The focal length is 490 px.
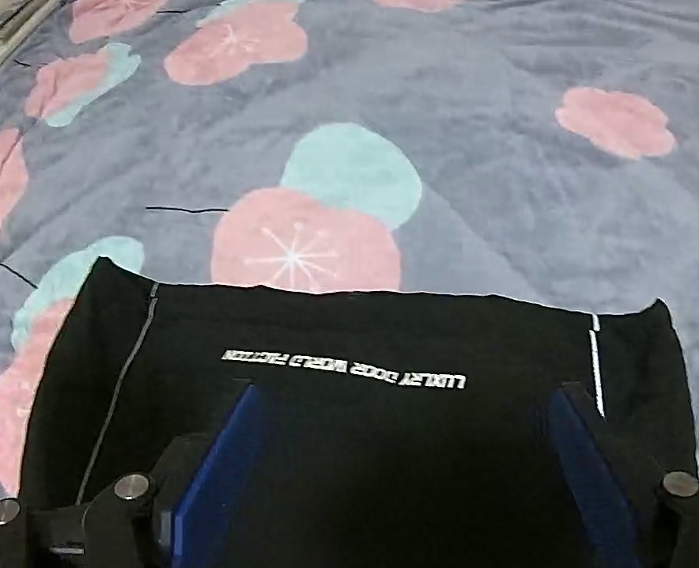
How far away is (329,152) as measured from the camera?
1.802ft

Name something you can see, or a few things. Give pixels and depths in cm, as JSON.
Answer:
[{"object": "folded black garment", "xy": [364, 494], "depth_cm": 29.4}, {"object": "blanket", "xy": [491, 105], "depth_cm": 55.1}]

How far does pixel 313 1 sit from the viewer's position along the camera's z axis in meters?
0.705

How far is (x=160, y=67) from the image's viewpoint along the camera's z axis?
687mm

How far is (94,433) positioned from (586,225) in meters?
0.499

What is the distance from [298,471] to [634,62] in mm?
663

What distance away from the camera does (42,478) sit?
31.6cm

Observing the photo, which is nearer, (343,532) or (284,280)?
(343,532)

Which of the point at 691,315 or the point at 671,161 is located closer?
the point at 691,315

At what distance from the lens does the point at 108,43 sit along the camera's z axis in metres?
0.780

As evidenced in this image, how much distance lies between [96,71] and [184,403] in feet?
2.247

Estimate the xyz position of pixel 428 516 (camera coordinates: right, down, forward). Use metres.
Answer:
(0.046, 0.147, 0.281)

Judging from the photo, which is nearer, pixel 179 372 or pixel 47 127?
pixel 179 372

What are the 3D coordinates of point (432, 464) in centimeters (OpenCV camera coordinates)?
(5.1, 11.6, 29.5)

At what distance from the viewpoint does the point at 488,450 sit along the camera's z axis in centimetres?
29.5

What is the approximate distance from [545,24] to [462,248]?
0.416 meters

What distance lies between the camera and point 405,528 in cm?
28.0

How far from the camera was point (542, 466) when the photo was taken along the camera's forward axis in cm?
28.5
